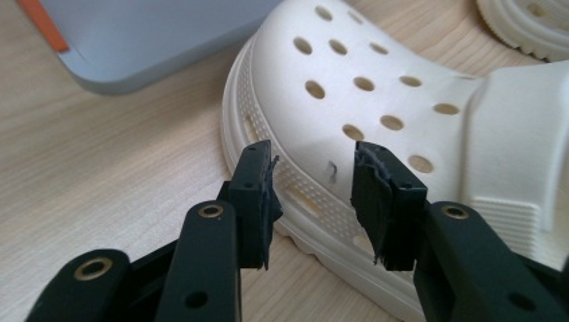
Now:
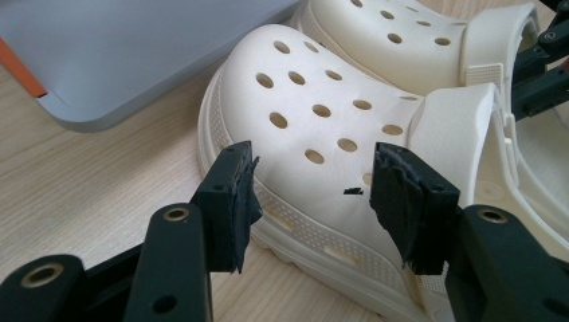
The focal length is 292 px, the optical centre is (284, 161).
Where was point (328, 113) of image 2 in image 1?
[371, 87]
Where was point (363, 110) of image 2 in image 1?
[411, 87]
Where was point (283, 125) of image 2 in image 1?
[320, 95]
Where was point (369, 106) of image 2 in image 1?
[419, 83]
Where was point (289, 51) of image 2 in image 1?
[332, 19]
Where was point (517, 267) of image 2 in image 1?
on the gripper
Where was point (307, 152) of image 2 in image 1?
[345, 127]
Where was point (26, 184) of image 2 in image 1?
[38, 141]
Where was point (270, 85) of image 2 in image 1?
[308, 51]
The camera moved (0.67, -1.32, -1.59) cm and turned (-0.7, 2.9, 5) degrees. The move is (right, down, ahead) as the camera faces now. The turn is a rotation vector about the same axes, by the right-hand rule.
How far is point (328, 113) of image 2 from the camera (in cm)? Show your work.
Same point in image 1: (371, 87)
Lens distortion: small
Corrected for the turn = (371, 87) rotated by (0.7, -2.9, -5) degrees = (349, 78)
Shift in y = 78 - 113 = -35 px
Pixels from centre = 78 - 161 = -83 px
Depth = (focal length × move down - pixels from centre × move ahead) / shift = (292 × (-1.32) - (-83) × (-1.59)) / (-35) = (-385.44 - 131.97) / (-35) = -517.41 / (-35) = 14.8 cm
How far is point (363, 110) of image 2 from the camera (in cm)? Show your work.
Same point in image 1: (411, 87)
Lens distortion: small
Corrected for the turn = (411, 87) rotated by (0.7, -2.9, -5) degrees = (387, 75)
Shift in y = 75 - 110 = -35 px
Pixels from centre = 75 - 161 = -86 px
Depth = (focal length × move down - pixels from centre × move ahead) / shift = (292 × (-1.32) - (-86) × (-1.59)) / (-35) = (-385.44 - 136.74) / (-35) = -522.18 / (-35) = 14.9 cm
